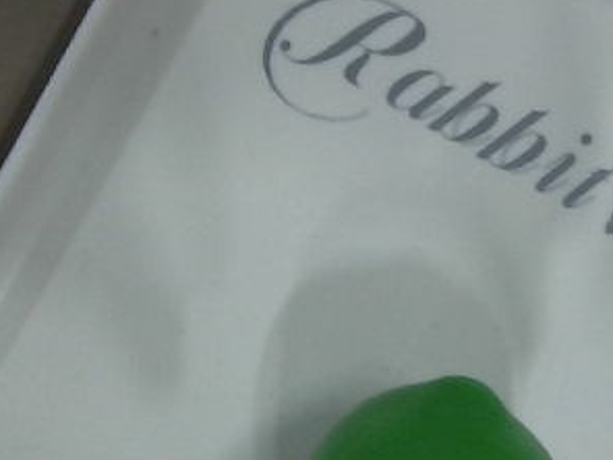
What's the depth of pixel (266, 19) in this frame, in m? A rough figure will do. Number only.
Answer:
0.19
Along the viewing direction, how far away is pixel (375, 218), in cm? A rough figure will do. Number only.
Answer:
19
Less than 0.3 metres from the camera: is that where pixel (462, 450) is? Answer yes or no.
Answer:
Yes
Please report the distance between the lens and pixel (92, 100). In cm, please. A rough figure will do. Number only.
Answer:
19
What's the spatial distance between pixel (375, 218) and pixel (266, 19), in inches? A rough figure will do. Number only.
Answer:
2
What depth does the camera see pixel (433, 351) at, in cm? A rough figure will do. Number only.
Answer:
20
